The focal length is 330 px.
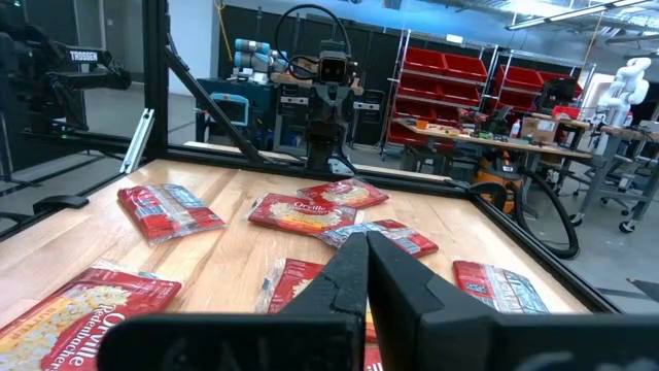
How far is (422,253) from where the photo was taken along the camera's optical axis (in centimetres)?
48.2

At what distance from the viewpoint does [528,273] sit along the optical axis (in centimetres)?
48.8

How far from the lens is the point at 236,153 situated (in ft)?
2.582

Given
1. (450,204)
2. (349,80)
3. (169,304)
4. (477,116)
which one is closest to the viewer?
(169,304)

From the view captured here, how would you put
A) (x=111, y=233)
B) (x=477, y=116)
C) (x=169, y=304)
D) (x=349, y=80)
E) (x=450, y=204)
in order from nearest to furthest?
1. (x=169, y=304)
2. (x=111, y=233)
3. (x=349, y=80)
4. (x=450, y=204)
5. (x=477, y=116)

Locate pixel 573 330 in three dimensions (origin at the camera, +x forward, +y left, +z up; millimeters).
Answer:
(34, -25, -15)

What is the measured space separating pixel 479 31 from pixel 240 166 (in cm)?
487.4

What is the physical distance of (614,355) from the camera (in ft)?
0.116

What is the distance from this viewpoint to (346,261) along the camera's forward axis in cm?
8.1

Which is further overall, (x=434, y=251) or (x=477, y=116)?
(x=477, y=116)

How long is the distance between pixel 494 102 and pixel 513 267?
454.2cm

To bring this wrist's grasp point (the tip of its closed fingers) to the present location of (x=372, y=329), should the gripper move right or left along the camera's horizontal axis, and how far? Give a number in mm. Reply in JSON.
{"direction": "right", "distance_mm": 29}

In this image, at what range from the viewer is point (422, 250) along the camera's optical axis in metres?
0.482

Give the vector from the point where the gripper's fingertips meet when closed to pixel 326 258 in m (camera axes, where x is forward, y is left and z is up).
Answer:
(0.337, 0.016, -0.074)

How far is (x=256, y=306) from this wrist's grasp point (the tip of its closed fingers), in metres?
0.264

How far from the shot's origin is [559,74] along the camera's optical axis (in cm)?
445.6

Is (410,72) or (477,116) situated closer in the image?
(477,116)

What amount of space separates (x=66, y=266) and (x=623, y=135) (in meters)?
3.905

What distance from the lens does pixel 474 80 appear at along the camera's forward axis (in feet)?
14.010

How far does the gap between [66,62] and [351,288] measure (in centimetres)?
91.6

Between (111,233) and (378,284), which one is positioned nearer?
(378,284)

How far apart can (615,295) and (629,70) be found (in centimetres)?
202.1

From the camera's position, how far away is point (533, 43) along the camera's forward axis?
452.2 cm

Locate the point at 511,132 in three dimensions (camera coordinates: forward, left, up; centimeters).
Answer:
(342.8, -187.0, 58.3)

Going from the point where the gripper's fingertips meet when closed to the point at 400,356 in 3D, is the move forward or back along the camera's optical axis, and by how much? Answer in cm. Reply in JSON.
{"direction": "back", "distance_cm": 3.9}

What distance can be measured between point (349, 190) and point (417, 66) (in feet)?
13.283

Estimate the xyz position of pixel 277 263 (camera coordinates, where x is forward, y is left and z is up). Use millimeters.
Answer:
(416, 66, -93)
